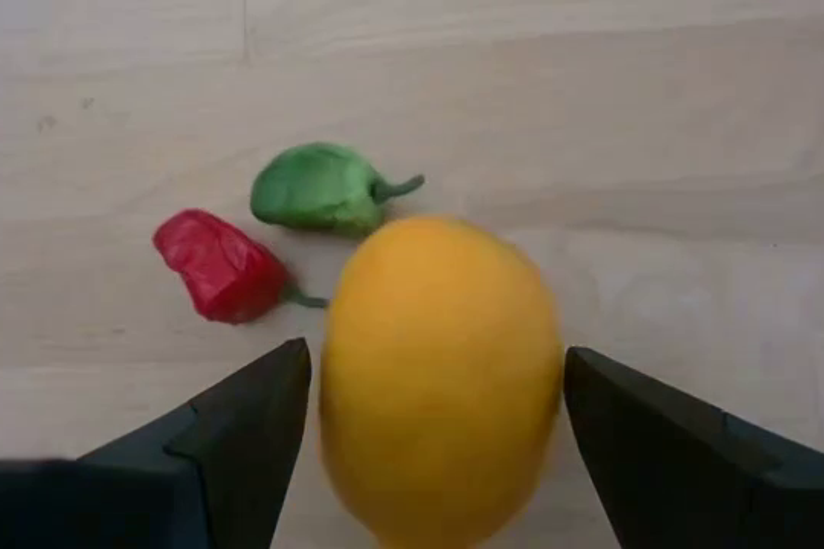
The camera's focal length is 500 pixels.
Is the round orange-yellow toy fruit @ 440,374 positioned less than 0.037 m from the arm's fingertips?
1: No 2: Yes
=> 2
